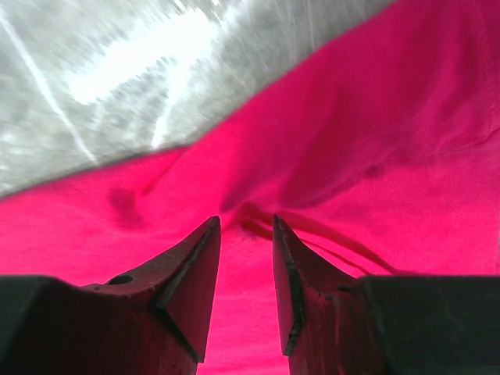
Question: If the gripper moves 0.032m in the direction it points, is it still short of the red cloth at x=370, y=148, or not?
Answer: No

Question: How far apart sideways are the gripper tips and the red cloth at x=370, y=148, and in what direction?
Answer: Right: 0.06m

